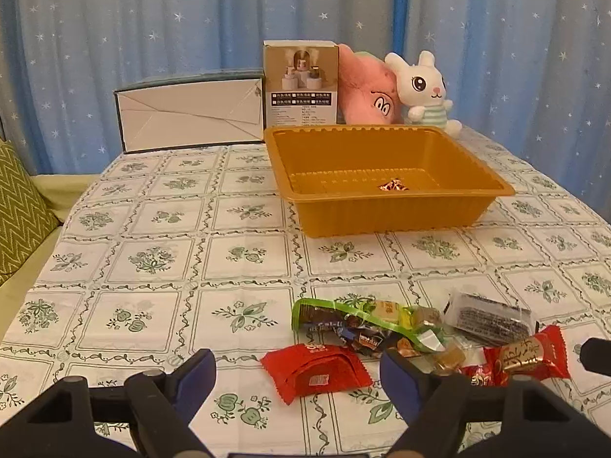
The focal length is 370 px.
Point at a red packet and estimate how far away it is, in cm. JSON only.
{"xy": [301, 369], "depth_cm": 22.8}
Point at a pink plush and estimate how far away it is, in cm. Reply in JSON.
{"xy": [366, 82], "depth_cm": 62.7}
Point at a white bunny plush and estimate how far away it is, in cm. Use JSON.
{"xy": [421, 84], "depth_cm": 59.5}
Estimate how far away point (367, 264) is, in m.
0.36
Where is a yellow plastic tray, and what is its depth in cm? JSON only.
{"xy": [331, 170], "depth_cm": 51.7}
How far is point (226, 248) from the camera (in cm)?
37.4
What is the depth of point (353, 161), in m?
0.52
